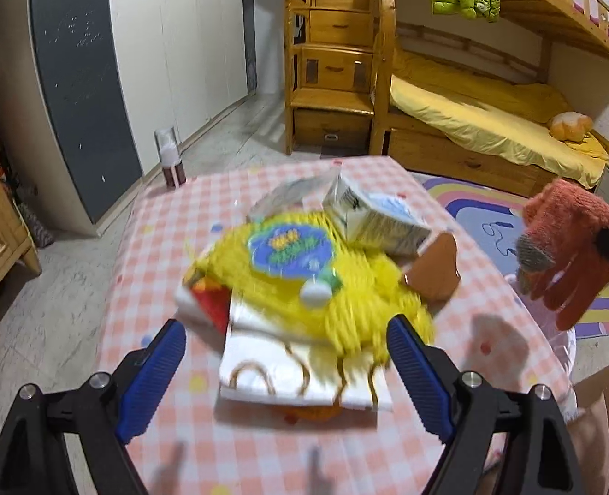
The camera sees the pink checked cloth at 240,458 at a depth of 15.3 centimeters.
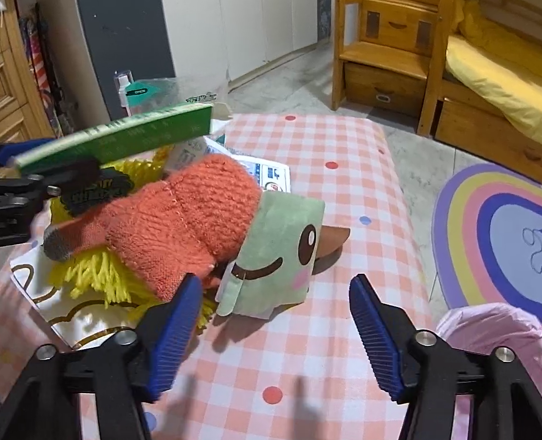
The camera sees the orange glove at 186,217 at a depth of 17.8 centimeters.
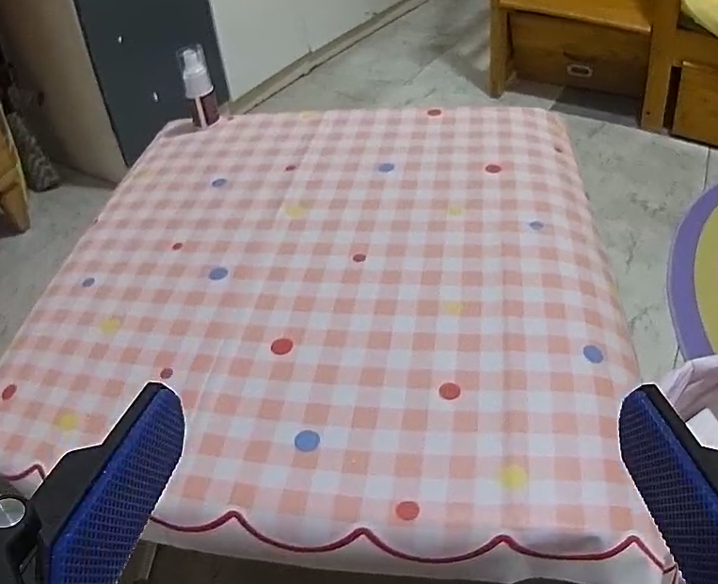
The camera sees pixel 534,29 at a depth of 141.7 centimeters.
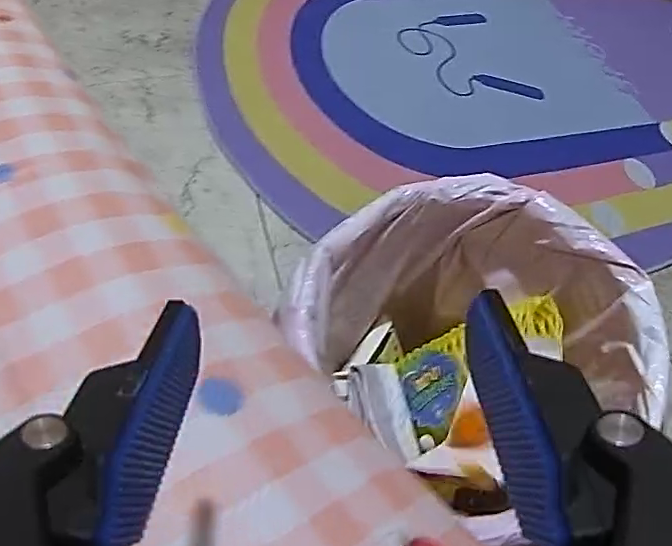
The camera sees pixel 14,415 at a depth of 17.4 centimeters.
